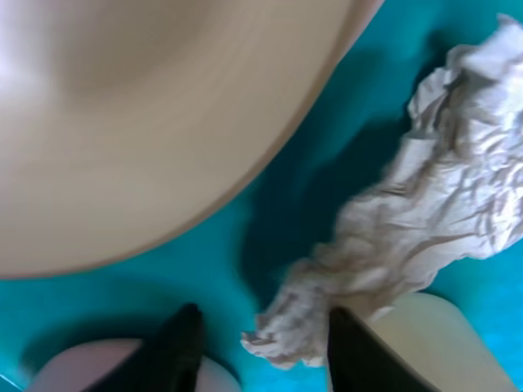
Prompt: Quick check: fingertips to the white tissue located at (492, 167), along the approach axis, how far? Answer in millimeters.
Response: 13 mm

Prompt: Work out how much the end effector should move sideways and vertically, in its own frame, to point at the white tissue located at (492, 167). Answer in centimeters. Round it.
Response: right by 6 cm, up by 4 cm

